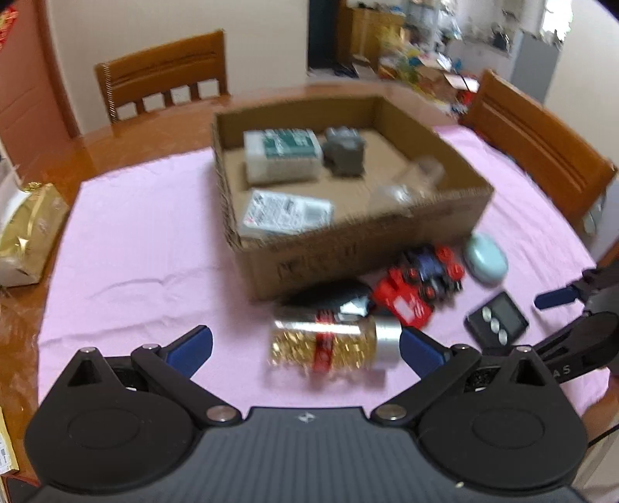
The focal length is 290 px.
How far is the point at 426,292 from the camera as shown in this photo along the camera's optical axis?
219 millimetres

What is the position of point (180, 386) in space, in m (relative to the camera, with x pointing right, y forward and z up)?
(-0.035, 0.070, -0.035)

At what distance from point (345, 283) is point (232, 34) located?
2.00 m

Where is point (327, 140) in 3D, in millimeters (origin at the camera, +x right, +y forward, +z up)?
(25, 328, 145)

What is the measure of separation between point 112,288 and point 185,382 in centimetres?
23.2

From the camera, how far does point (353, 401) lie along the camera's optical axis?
194mm

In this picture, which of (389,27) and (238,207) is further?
(389,27)

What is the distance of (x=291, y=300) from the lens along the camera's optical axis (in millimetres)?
234

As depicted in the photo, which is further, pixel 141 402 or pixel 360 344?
pixel 360 344

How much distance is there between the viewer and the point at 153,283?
248 mm

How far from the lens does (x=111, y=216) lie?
0.30 meters

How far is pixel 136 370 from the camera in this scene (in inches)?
3.08

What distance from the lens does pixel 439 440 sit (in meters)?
0.04

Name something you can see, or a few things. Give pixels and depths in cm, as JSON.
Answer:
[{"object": "flat white printed packet", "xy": [286, 211], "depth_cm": 27.1}, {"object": "pale blue rounded case", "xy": [485, 259], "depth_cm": 25.3}, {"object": "pink cloth", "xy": [147, 231], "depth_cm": 28.7}, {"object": "green label", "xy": [282, 154], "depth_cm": 28.6}, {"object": "glossy brown wooden desk", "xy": [128, 142], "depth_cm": 42.0}, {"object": "open brown cardboard box", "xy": [348, 247], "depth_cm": 21.7}]

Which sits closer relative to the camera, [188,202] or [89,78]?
[188,202]

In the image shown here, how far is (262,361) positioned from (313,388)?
0.144 feet

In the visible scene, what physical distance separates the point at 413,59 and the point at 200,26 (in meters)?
2.50

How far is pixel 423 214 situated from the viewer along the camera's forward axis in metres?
0.22
